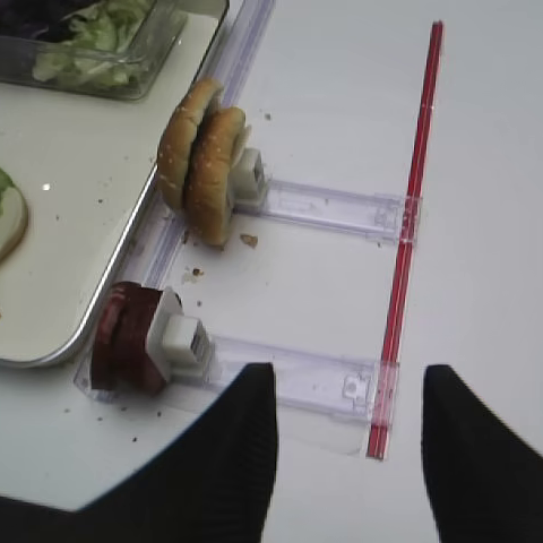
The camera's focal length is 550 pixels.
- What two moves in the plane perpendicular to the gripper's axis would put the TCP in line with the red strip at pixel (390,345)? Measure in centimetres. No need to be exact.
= right by 3, down by 11
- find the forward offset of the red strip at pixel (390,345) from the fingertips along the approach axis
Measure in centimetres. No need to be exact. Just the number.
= 21
